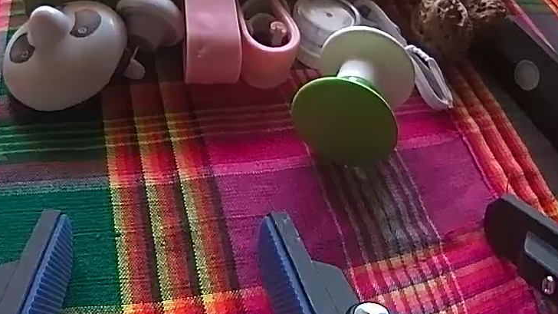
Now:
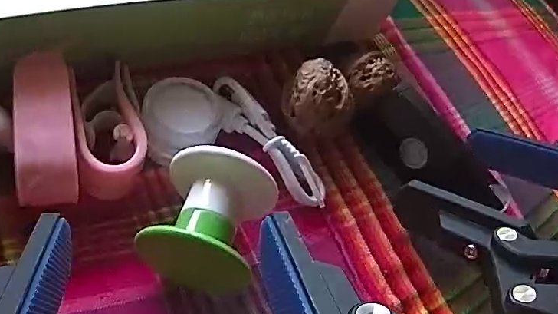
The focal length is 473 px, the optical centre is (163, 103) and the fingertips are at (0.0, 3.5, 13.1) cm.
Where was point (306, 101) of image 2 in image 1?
[432, 18]
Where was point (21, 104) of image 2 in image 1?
out of view
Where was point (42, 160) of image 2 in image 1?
[211, 35]
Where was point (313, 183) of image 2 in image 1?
[444, 88]
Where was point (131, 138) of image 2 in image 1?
[286, 31]
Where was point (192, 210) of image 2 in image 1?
[346, 77]
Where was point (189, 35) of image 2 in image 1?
out of view
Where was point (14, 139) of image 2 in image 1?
[185, 19]
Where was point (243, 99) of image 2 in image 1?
[379, 16]
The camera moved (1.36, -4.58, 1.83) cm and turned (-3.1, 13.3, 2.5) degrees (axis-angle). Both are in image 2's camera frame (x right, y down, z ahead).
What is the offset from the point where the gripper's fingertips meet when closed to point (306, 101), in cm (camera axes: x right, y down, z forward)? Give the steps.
Same point in image 1: (432, 18)
Lens distortion: too large to triangulate
Estimated depth ≈ 16.2 cm
Right of the camera ≈ 5.1 cm
Down from the camera ≈ -0.1 cm
Offset = (right, down, depth) - fingertips = (5.1, -0.1, 16.2) - (0.0, 3.5, 13.1) = (5.1, -3.6, 3.1) cm
Would closing now pinch that exact spot? no
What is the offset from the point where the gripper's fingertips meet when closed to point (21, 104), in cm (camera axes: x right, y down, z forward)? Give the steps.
Same point in image 1: out of view, so can't triangulate
Estimated depth ≈ 13.8 cm
Right of the camera ≈ -4.3 cm
Down from the camera ≈ 0.0 cm
Offset = (right, down, depth) - fingertips = (-4.3, 0.0, 13.8) - (0.0, 3.5, 13.1) = (-4.3, -3.5, 0.7) cm
Would closing now pinch that exact spot? no
